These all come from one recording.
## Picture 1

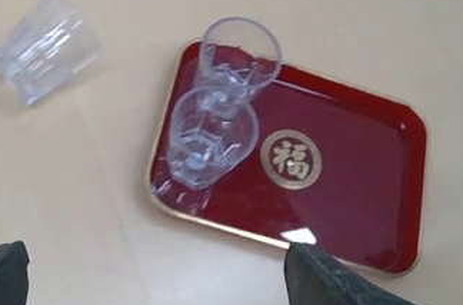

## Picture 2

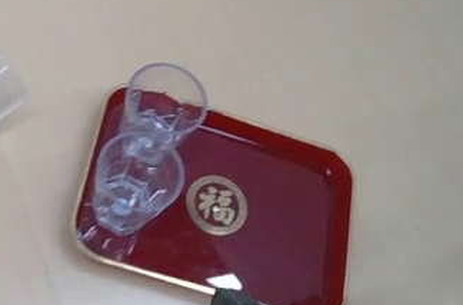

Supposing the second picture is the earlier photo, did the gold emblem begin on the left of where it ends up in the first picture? Yes.
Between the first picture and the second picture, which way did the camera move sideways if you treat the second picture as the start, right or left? Left.
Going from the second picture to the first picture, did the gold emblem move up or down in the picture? Up.
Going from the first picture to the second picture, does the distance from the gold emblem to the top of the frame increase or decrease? Increase.
